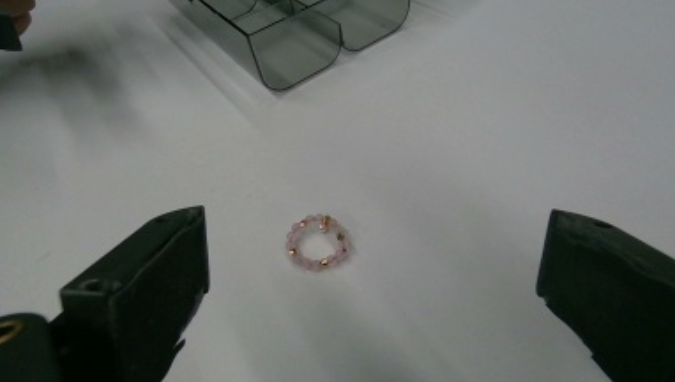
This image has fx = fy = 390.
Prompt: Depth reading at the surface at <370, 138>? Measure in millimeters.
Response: It's roughly 212 millimetres from the lens.

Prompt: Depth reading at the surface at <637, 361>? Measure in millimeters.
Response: I'd estimate 67 millimetres.

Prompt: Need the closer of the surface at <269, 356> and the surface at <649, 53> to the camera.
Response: Looks like the surface at <269, 356>.

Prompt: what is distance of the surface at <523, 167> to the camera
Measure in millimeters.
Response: Its depth is about 183 millimetres.

